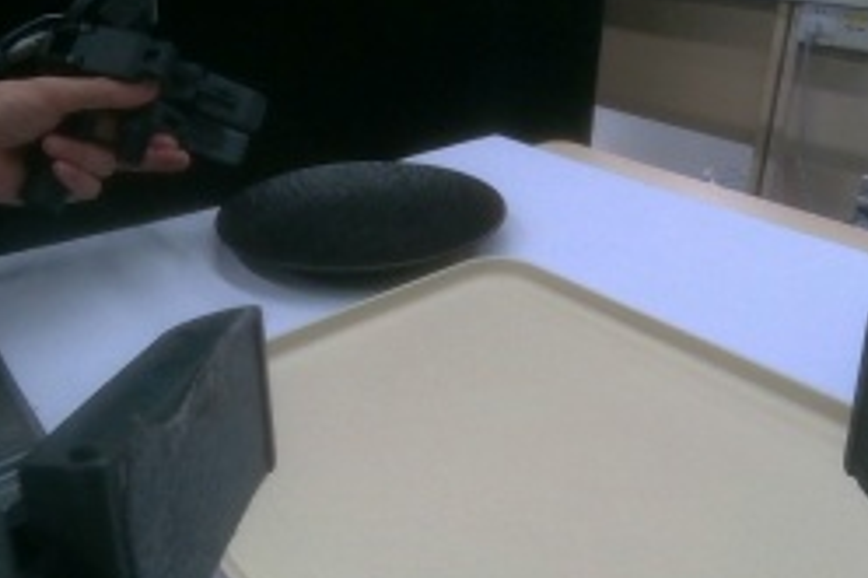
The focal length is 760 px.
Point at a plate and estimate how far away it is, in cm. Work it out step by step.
Location: (362, 215)
Opposite edges: (218, 224), (498, 224)
Span in pixels = 498 - 218 = 280 px
Physical span: about 19.9 cm
Distance = focal length * physical span / span in pixels = 760 * 19.9 / 280 = 54.0 cm
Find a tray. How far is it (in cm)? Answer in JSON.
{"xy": [537, 471], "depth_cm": 33.4}
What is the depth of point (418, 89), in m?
0.885
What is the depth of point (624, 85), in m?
1.302
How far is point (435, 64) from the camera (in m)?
0.889
